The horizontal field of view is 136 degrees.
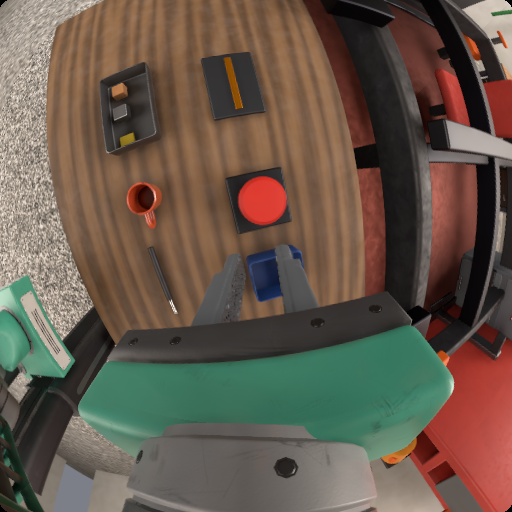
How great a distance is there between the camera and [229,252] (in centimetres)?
50.1

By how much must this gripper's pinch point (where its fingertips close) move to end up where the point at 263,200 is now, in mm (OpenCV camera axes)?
(12, -116, 235)

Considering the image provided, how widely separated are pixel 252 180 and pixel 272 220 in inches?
3.62

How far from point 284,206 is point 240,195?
0.308 ft

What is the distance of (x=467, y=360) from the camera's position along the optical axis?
1051mm

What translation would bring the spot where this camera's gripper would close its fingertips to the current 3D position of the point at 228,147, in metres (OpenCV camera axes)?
(-0.064, -0.244, 0.245)

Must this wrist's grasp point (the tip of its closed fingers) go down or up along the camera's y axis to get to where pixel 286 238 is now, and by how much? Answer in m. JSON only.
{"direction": "up", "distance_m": 0.047}

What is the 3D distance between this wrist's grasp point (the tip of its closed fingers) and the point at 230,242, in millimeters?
318

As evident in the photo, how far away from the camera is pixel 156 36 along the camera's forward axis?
0.975ft

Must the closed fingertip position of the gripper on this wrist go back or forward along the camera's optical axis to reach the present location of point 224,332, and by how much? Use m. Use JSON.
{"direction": "back", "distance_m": 0.115}

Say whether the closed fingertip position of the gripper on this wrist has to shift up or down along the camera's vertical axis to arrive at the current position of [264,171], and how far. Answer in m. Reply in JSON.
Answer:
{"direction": "up", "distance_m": 0.190}

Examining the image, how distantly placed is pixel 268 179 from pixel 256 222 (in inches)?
3.61

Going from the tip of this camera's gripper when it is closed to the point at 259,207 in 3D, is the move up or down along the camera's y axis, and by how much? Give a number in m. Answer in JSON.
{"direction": "up", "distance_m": 0.102}

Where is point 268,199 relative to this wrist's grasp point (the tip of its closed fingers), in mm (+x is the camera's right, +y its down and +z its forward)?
(22, -119, 236)

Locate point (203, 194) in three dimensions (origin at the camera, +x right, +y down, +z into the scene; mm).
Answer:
(-116, -136, 452)

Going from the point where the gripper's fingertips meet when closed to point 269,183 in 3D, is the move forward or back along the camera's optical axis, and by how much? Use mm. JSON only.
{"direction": "forward", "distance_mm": 229}

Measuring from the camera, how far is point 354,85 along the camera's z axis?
0.934 m

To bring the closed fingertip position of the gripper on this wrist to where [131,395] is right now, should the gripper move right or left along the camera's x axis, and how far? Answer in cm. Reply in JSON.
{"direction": "left", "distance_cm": 4.0}

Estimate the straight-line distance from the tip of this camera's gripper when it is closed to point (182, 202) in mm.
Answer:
336

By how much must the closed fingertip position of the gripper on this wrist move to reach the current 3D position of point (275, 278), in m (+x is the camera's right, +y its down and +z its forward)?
(0.046, 0.051, 0.352)
